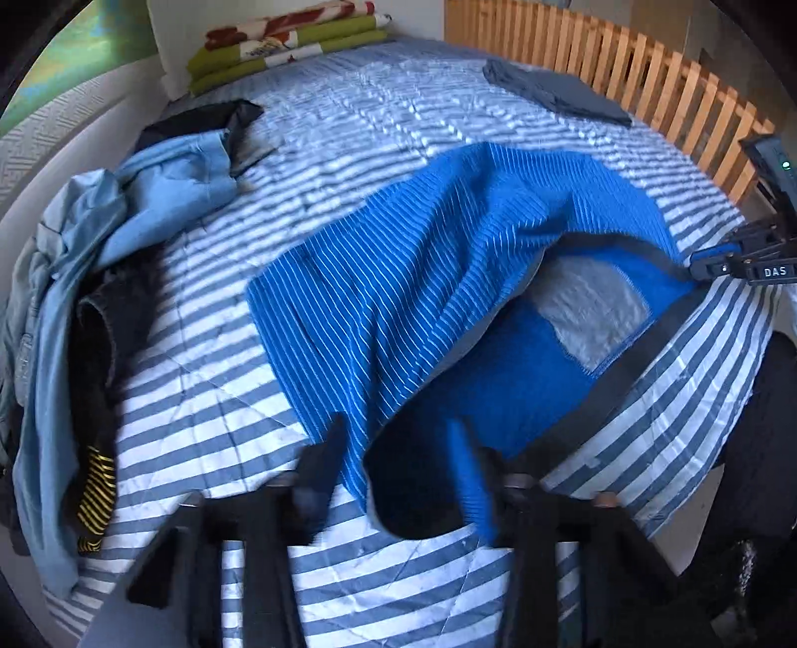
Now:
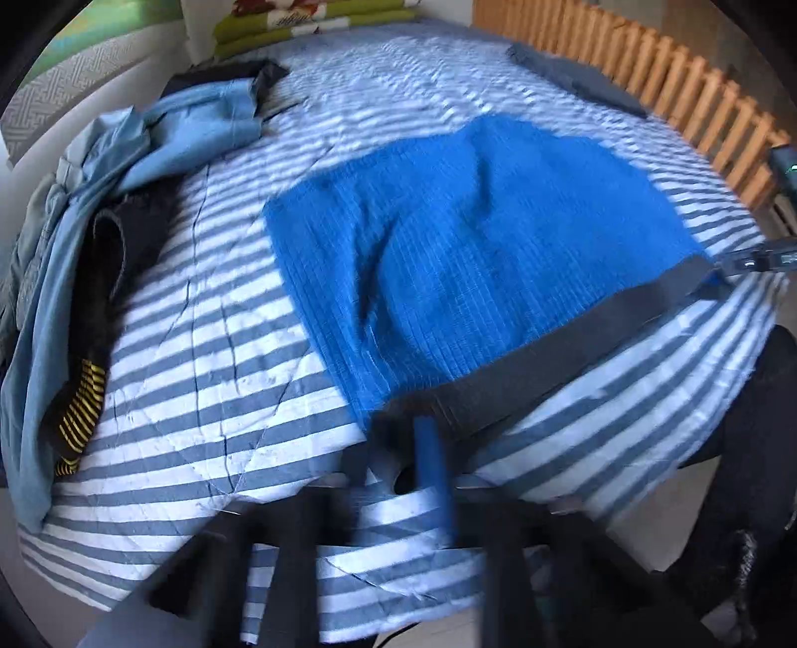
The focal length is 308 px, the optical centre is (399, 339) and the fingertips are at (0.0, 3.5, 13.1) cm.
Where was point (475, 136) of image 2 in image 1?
[461, 174]
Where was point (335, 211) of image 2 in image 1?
[321, 287]
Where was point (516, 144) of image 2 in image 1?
[503, 176]
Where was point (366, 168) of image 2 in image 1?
[348, 230]
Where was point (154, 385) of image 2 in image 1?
[164, 478]
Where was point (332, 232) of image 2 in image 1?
[320, 312]
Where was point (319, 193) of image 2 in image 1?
[301, 266]
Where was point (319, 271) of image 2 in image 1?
[311, 360]
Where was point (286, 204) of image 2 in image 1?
[268, 282]
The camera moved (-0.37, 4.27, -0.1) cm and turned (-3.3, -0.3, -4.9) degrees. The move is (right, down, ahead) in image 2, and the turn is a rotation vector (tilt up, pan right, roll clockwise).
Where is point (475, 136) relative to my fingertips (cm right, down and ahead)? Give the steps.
In image 1: (461, 174)
Lens distortion: too large to triangulate
Estimated depth ≈ 22.1 cm
Right of the camera ≈ 6.7 cm
Down from the camera ≈ -17.7 cm
Offset = (right, down, depth) − fingertips = (6.7, -17.7, 22.1) − (0.0, 3.5, 13.1) = (6.7, -21.2, 9.0) cm
Between the fingers? no
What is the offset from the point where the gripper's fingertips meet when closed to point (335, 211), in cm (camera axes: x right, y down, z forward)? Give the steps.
In image 1: (321, 287)
Lens distortion: too large to triangulate
Estimated depth ≈ 20.2 cm
Right of the camera ≈ -4.5 cm
Down from the camera ≈ -9.1 cm
Offset = (right, down, depth) − fingertips = (-4.5, -9.1, 20.2) − (0.0, 3.5, 13.1) = (-4.5, -12.6, 7.1) cm
Between the fingers? no
